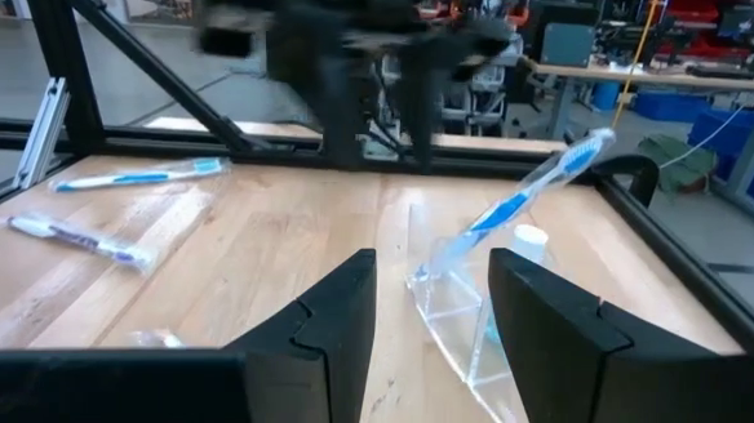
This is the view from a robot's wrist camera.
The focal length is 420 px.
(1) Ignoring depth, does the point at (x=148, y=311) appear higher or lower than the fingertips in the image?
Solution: lower
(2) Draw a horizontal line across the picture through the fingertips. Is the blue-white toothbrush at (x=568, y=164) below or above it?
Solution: above
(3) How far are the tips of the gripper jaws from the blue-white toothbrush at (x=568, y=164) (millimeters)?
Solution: 207 millimeters
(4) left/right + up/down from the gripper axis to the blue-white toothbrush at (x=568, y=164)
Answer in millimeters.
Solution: right by 109 millimeters; down by 25 millimeters
